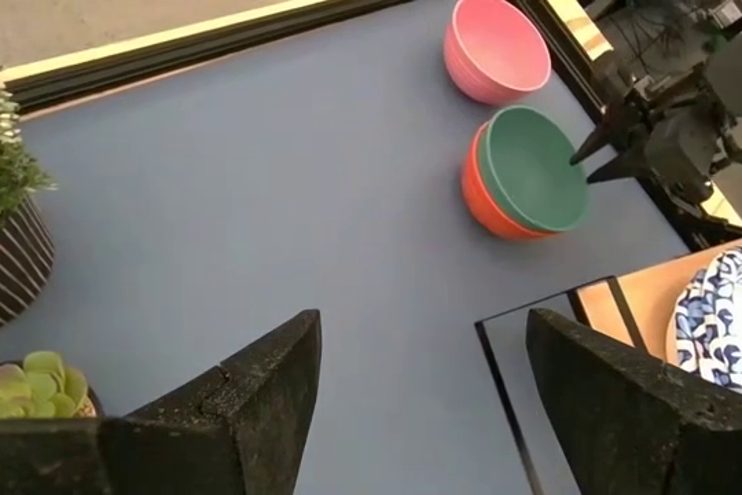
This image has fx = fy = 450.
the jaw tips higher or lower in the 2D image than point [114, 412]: Higher
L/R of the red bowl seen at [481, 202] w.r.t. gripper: Right
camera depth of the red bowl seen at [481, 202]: 49.8 cm
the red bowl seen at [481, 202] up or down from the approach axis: Down
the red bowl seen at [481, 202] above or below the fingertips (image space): Above
